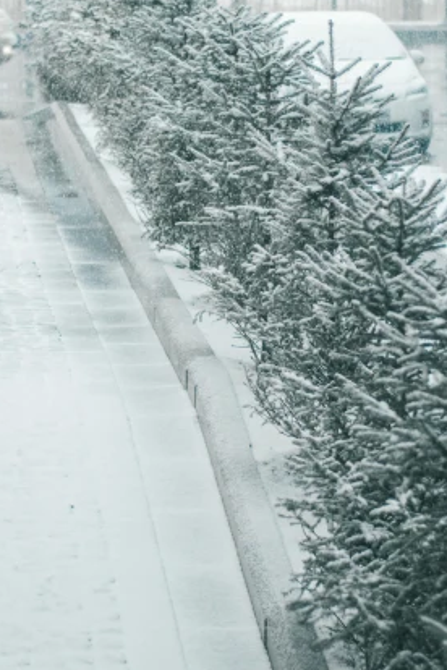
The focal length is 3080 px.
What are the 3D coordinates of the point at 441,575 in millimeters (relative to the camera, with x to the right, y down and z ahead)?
(507, 559, 7182)

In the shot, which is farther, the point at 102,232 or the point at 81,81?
the point at 81,81

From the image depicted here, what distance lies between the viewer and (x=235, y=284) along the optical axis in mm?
13987

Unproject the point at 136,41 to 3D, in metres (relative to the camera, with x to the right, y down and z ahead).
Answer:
(-0.68, -2.32, 24.23)

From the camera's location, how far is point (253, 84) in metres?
16.0

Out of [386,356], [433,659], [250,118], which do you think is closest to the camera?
[433,659]

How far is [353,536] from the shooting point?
8.89 meters

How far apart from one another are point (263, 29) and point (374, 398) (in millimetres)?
10244

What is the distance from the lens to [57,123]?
104 feet

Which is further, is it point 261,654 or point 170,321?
point 170,321

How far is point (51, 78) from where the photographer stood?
35.3 m

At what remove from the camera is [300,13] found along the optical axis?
32.2 metres

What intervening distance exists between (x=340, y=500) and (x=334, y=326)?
128cm

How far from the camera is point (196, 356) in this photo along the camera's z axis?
49.8 feet

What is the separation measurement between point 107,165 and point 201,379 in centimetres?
1186

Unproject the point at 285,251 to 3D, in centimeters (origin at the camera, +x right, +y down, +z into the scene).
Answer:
(25, -34, 1239)

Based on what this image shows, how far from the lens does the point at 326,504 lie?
30.4 ft

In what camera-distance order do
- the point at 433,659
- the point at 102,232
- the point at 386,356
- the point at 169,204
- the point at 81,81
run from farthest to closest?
the point at 81,81, the point at 102,232, the point at 169,204, the point at 386,356, the point at 433,659

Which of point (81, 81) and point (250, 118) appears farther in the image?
point (81, 81)

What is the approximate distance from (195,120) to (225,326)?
1803 millimetres

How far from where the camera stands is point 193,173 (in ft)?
56.2

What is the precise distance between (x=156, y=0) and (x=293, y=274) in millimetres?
12362

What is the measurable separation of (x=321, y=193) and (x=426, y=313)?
4402 millimetres
